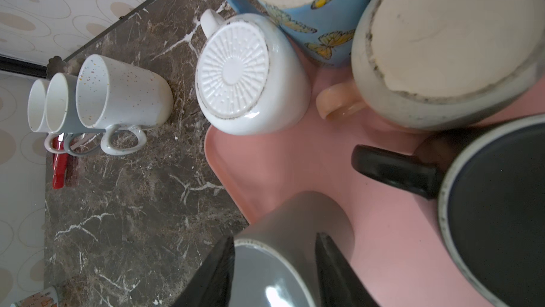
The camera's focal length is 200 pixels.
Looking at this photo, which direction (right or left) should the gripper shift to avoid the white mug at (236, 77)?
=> right
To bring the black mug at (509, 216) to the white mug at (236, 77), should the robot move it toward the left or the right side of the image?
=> left
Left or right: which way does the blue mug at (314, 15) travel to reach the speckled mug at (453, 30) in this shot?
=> right
